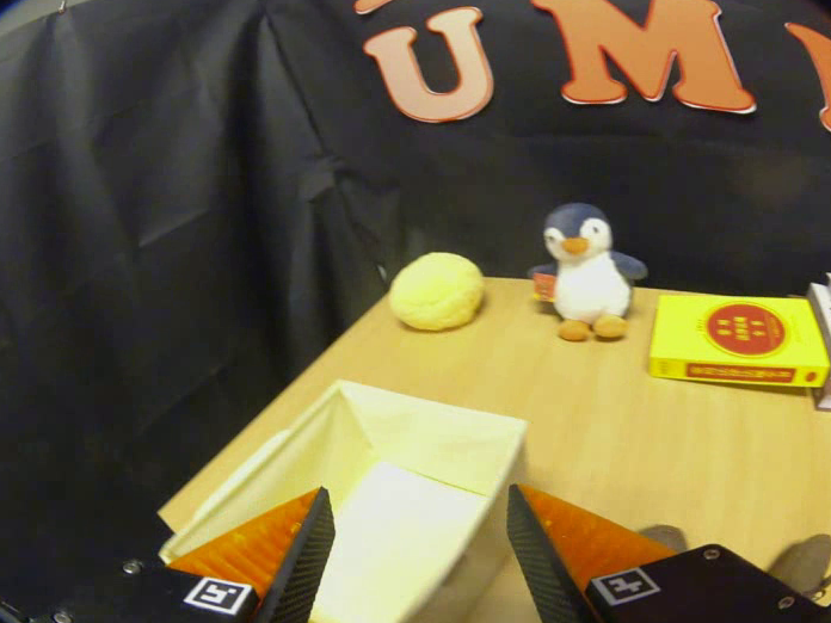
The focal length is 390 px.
- the fuzzy pale yellow ball est. width: 0.170 m
- the fuzzy pale yellow ball or the open cream-coloured fabric storage box seen at column 400, row 486 in front: the open cream-coloured fabric storage box
- proximity winner the plush penguin toy vs the flat bright yellow box seen at column 737, row 340: the flat bright yellow box
- the light wooden worktop depth from viewpoint: 0.320 m
